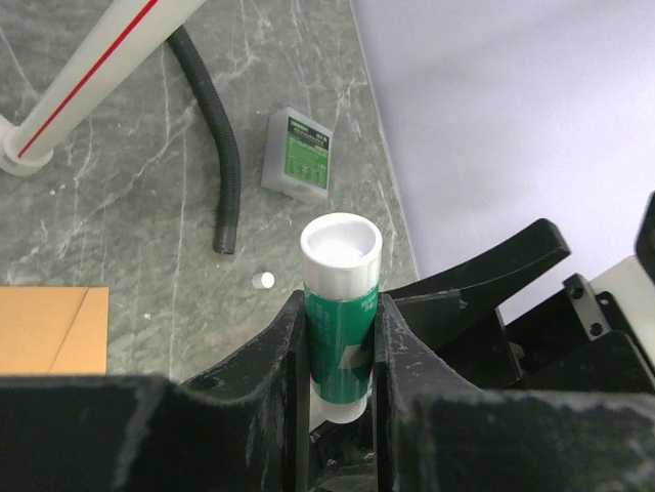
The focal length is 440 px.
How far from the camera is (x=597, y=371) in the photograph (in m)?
0.166

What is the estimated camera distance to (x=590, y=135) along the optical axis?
0.617m

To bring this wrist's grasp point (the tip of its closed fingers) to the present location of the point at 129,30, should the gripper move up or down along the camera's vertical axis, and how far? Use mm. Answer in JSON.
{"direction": "up", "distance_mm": 117}

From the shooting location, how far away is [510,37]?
66.3 cm

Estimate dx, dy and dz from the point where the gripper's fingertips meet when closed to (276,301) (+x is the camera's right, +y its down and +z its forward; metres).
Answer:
(-0.072, 0.055, 0.441)

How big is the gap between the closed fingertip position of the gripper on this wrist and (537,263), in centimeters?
10.0

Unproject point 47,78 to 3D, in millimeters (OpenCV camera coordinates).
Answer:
(-263, -158, 439)

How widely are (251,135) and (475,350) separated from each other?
461 mm

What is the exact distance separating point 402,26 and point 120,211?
0.589 meters

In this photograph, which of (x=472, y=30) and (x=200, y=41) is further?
(x=472, y=30)

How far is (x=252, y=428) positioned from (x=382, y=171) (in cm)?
74.7

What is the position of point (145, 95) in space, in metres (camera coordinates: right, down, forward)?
(-0.198, -0.165, 0.503)

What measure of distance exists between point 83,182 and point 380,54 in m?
0.589

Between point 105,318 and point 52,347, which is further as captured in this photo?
point 105,318

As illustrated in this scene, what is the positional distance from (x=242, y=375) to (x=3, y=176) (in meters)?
0.427

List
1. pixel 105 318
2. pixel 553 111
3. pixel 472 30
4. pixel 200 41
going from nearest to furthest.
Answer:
pixel 105 318
pixel 200 41
pixel 553 111
pixel 472 30

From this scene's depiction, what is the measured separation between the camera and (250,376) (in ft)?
0.264

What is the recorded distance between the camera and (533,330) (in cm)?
21.2

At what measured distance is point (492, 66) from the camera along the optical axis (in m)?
0.692

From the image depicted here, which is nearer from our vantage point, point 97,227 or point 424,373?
point 424,373

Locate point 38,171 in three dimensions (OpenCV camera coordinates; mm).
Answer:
(-262, -67, 424)

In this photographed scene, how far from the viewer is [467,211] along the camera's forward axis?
77.9cm

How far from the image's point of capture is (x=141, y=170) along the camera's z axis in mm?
489

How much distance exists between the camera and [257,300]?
0.569 metres

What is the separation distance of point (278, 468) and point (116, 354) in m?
0.414

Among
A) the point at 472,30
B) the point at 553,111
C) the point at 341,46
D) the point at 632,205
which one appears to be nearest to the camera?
the point at 632,205

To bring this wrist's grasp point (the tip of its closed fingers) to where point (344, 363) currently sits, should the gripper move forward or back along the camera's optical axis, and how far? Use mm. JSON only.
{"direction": "back", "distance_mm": 24}
